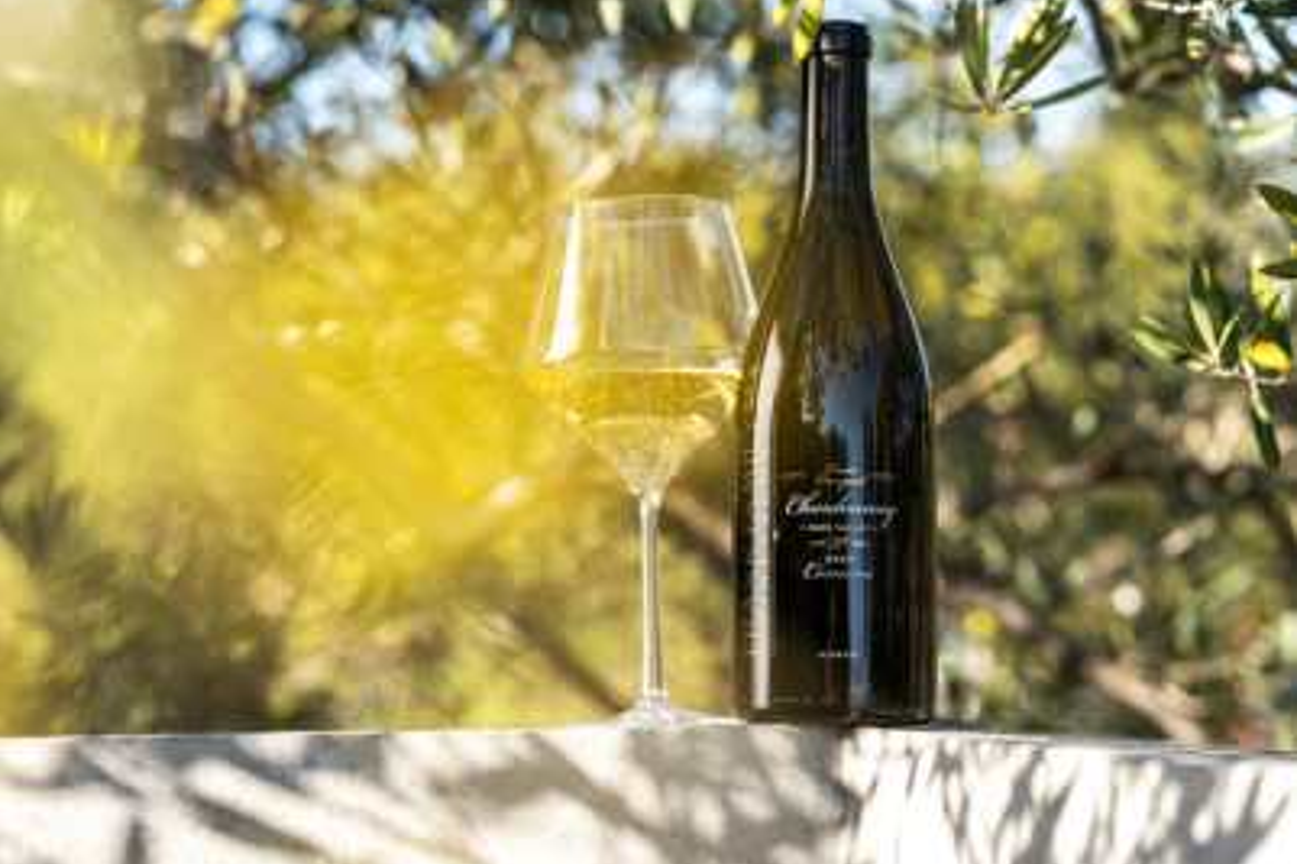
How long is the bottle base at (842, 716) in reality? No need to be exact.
8 centimeters

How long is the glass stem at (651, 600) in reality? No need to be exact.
9 centimeters

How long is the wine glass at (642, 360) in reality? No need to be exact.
24 centimeters

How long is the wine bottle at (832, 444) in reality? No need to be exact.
30 centimeters

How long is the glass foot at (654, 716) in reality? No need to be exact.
7 centimeters

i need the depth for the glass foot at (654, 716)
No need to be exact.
85 centimeters

